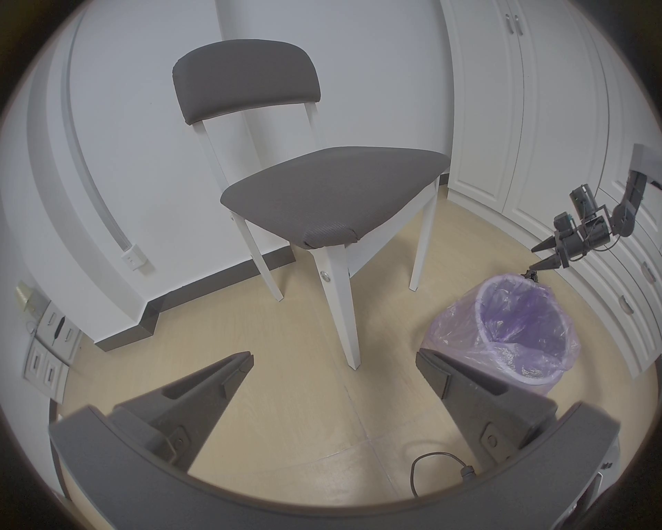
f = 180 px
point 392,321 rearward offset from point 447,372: 46.2 centimeters
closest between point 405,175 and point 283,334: Point 405,175
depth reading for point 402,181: 19.3 centimeters
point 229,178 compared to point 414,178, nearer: Point 414,178
